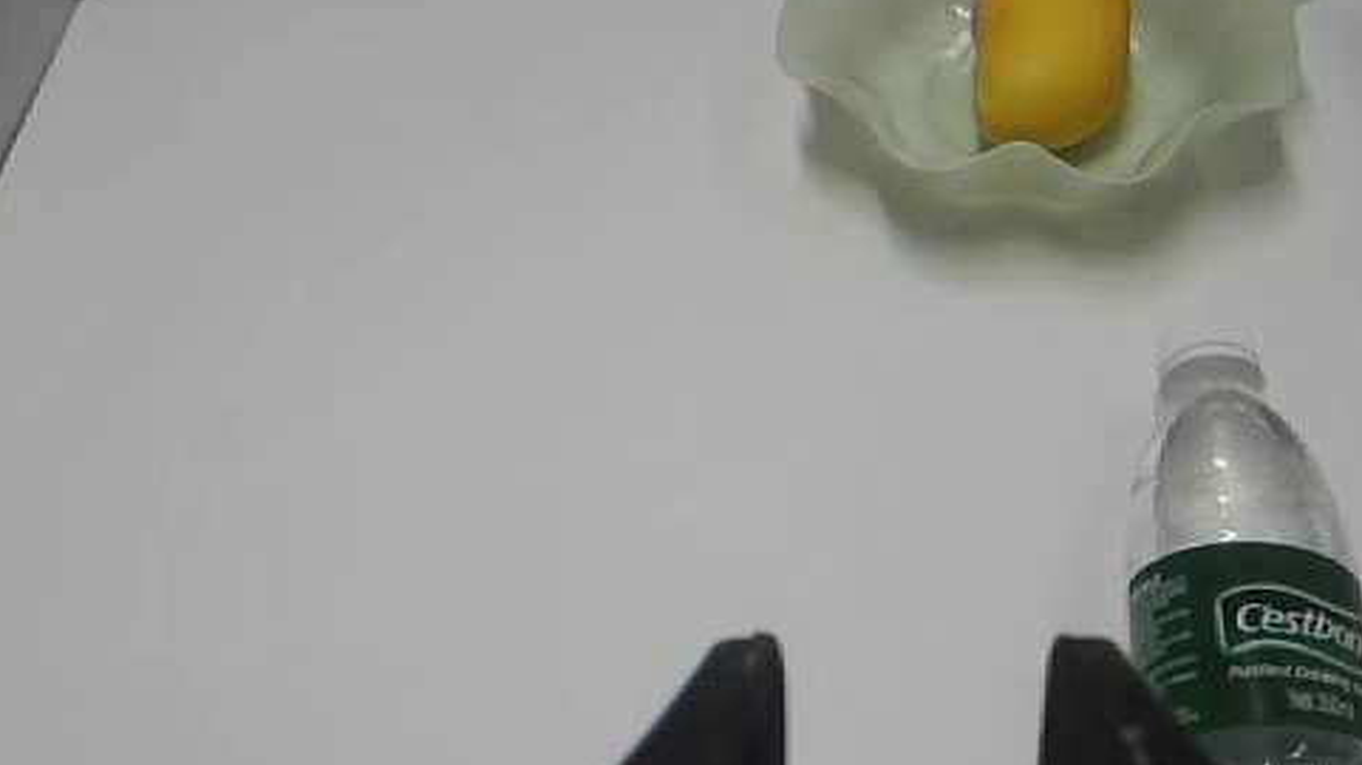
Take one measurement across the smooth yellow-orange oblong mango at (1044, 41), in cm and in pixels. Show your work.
Real span ≈ 5.8 cm
Edge pixels: (978, 41), (1128, 41)
Span in pixels = 1128 - 978 = 150 px
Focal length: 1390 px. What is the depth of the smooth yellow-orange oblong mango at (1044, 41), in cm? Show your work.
Depth = focal length * real span / span in pixels = 1390 * 5.8 / 150 = 53.7 cm
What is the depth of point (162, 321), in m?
0.511
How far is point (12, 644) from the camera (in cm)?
41.9
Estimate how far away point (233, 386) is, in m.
0.488
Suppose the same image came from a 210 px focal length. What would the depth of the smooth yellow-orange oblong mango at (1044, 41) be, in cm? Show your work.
Depth = focal length * real span / span in pixels = 210 * 5.8 / 150 = 8.1 cm
